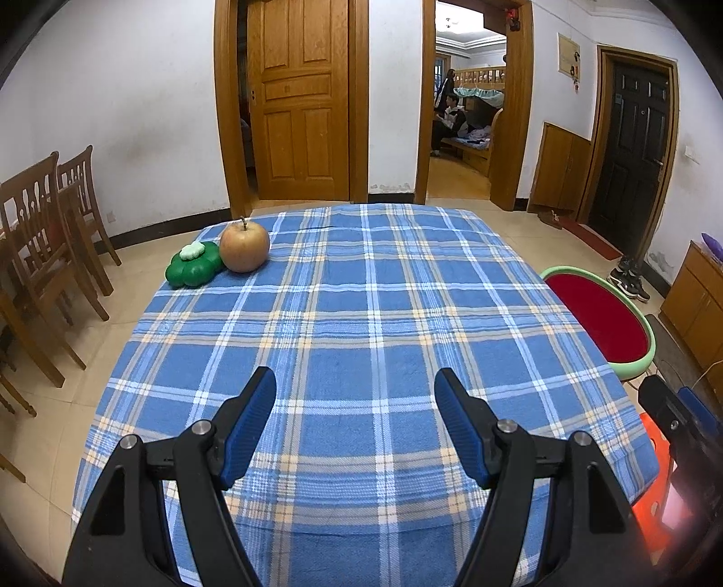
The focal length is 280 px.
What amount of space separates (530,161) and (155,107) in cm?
291.5

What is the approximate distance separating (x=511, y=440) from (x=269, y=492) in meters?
0.158

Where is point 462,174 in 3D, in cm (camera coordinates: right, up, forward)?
(129.9, 154.9, 304.1)

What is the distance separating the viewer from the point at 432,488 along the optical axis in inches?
5.88

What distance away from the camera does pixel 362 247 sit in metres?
0.394

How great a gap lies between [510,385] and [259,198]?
2.363 m

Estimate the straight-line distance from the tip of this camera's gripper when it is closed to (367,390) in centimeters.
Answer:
9.3

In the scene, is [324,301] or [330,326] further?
[324,301]

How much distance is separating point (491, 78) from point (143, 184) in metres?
4.368

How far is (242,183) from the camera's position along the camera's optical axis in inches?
68.46

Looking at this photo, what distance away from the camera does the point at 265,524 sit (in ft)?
0.415

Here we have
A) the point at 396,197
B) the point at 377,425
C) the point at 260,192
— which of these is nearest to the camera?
the point at 377,425

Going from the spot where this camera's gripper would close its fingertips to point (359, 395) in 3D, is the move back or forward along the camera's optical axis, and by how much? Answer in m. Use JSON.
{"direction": "forward", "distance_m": 0.081}

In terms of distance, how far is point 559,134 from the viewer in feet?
5.325

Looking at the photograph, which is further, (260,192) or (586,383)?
(260,192)

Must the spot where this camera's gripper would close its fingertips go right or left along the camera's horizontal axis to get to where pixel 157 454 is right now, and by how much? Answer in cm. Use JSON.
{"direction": "left", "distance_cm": 6.2}

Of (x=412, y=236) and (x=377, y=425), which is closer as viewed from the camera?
(x=377, y=425)

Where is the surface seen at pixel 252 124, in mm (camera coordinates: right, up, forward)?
(-830, 1373, 1758)

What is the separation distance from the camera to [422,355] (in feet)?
0.795

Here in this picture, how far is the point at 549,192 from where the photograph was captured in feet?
6.578

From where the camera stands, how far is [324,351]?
247 millimetres

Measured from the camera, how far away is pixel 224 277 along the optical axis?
1.112 ft

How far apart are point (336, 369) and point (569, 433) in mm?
217

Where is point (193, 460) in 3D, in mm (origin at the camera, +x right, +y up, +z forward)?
(-44, -43, 55)

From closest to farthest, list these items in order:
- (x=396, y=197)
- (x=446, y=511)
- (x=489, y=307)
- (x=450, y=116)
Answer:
1. (x=446, y=511)
2. (x=489, y=307)
3. (x=396, y=197)
4. (x=450, y=116)

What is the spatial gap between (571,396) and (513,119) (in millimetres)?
2431

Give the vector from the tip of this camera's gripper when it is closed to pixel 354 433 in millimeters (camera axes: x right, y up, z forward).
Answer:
(-3, -63, 55)
